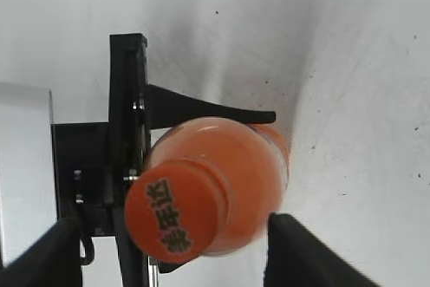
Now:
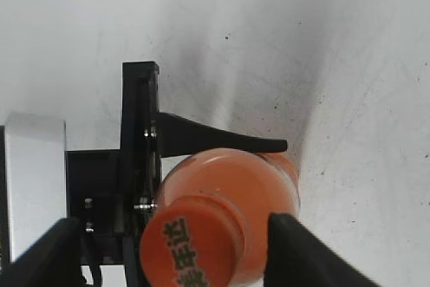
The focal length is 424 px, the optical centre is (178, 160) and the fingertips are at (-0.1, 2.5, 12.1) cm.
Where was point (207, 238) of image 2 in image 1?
[190, 199]
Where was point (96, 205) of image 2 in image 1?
[85, 175]
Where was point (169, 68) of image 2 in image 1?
[159, 43]
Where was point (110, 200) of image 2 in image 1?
[99, 171]
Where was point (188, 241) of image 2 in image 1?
[171, 201]
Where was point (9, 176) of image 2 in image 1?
out of view
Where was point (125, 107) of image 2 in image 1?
[113, 80]
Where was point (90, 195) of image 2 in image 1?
[79, 167]
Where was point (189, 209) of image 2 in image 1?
[172, 171]
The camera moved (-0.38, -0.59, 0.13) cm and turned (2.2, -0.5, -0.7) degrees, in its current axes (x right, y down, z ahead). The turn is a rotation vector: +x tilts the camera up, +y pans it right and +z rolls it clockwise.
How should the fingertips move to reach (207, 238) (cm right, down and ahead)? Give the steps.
Same point in image 1: (190, 199)
Lens distortion: small
With the camera's turn undone = (190, 199) rotated by (-2.2, 0.5, 0.7) degrees = (193, 216)
Shift in y = 216 - 238 = -22 px
Pixels from centre = 216 - 160 = 56 px
Depth = (focal length * move down - pixels from centre * move ahead) / shift = (424 * (-0.59) - 56 * 0.13) / (-22) = (-250.16 - 7.28) / (-22) = -257.44 / (-22) = 11.7 cm
Right of the camera = (x - centre x) * depth / focal length = (207 - 178) * 11.7 / 424 = 0.8 cm
Down from the camera = (y - centre y) * depth / focal length = (238 - 160) * 11.7 / 424 = 2.2 cm
From the fingertips = (right, down, depth) - fingertips = (0.8, 2.2, 11.7) - (-0.1, 2.5, 12.1) = (0.9, -0.3, -0.4) cm
Between the fingers? yes
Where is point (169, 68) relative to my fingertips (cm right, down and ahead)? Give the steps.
Same point in image 1: (159, 43)
Lens distortion: small
With the camera's turn undone = (159, 43) rotated by (-2.2, 0.5, 0.7) degrees = (164, 60)
Shift in y = 60 - 68 = -8 px, too small to triangulate
Estimated depth: about 36.1 cm
Right of the camera = (x - centre x) * depth / focal length = (169 - 178) * 36.1 / 424 = -0.8 cm
Down from the camera = (y - centre y) * depth / focal length = (68 - 160) * 36.1 / 424 = -7.8 cm
From the fingertips = (right, down, depth) - fingertips = (-0.8, -7.8, 36.1) - (-0.1, 2.5, 12.1) = (-0.7, -10.3, 24.0) cm
Between the fingers? no
